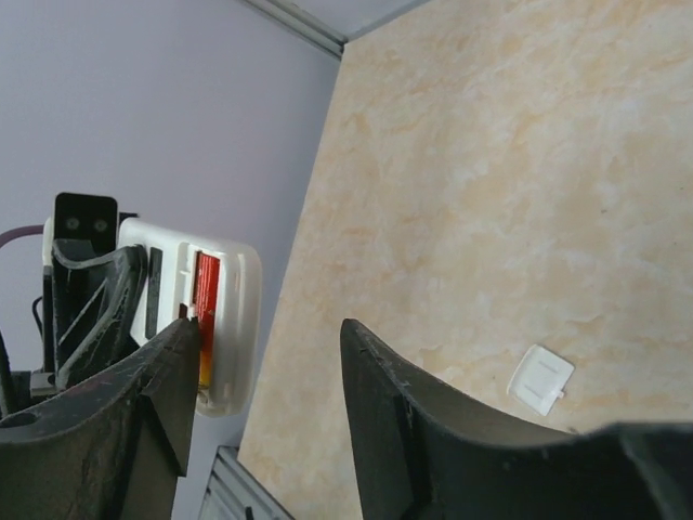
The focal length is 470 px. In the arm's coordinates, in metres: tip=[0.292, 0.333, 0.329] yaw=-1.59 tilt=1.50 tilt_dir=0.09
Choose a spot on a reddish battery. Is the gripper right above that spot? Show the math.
Reddish battery: pixel (206, 284)
Where the gripper would land: (268, 327)
Error right in the image ≈ 0.000 m
Error up in the image ≈ 0.009 m
Image right, in the arm's axes = (cos(yaw), sin(yaw)) = (cos(-1.59), sin(-1.59)) = (-0.019, -1.000)
Image up, in the arm's axes = (-sin(yaw), cos(yaw)) = (1.000, -0.019)
Move = error right × image right + error up × image up = 0.000 × (-0.019, -1.000) + 0.009 × (1.000, -0.019) = (0.009, 0.000) m
Target = tip + move = (0.292, 0.333) + (0.009, 0.000) = (0.301, 0.333) m
Distance to move = √(0.009² + 0.000²) = 0.009 m
Lined up (within 0.02 m)? 0.009 < 0.02, so yes
